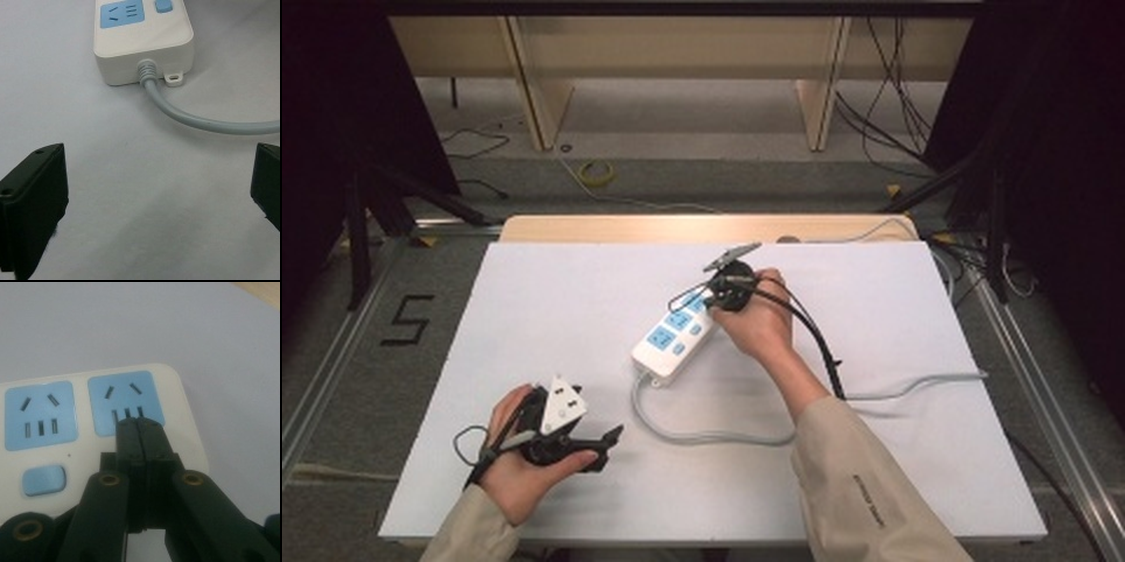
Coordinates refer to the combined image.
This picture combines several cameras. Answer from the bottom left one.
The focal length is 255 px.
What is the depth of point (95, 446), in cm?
11.9
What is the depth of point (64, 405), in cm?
12.7
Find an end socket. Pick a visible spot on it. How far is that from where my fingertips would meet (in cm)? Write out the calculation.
Where the fingertips would meet: at (133, 436), depth ≈ 11.2 cm
End socket: at (126, 401), depth ≈ 13.0 cm
Forward = object depth − fingertip depth = 13.0 − 11.2 = 1.8 cm
Right of the fingertips ≈ -0.2 cm
Down from the fingertips ≈ -1.7 cm
Total distance = √(forward² + right² + down²) = √(1.8² + (-0.2)² + (-1.7)²) = 2.5 cm
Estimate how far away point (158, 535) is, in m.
0.130
